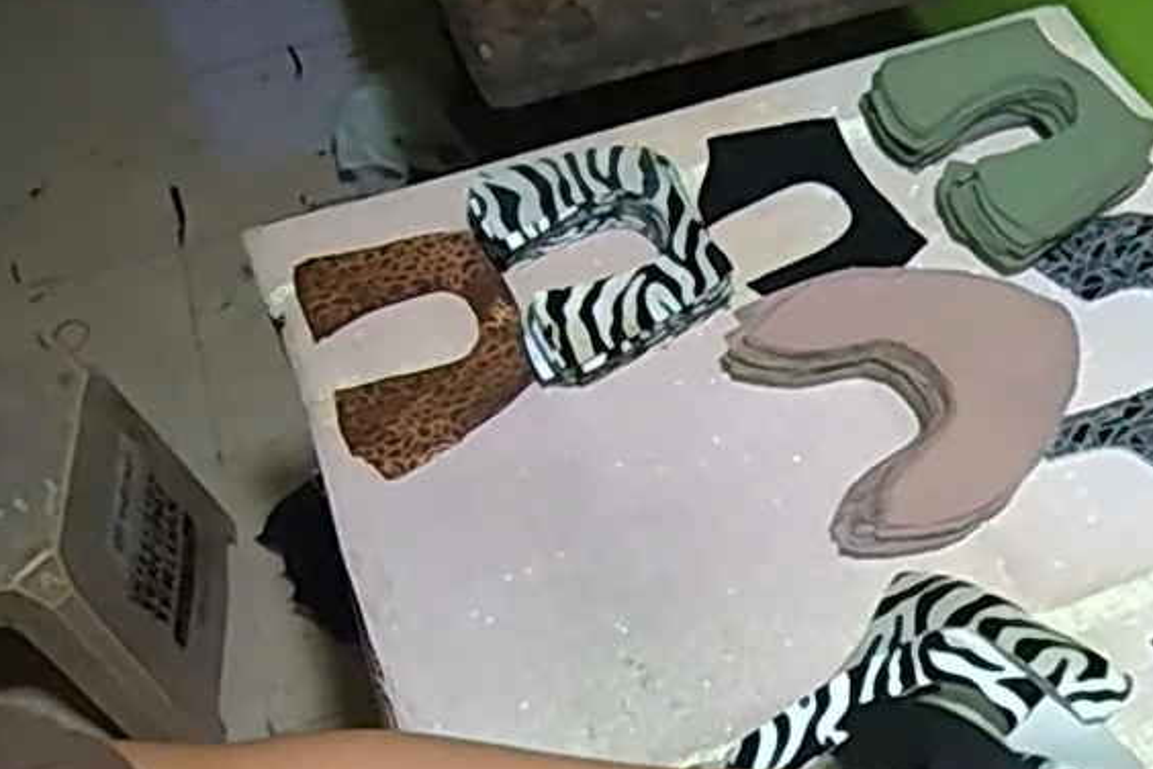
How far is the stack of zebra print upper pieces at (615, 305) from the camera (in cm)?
75.9
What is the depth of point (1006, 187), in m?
0.76
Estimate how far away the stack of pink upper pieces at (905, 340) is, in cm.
68.8
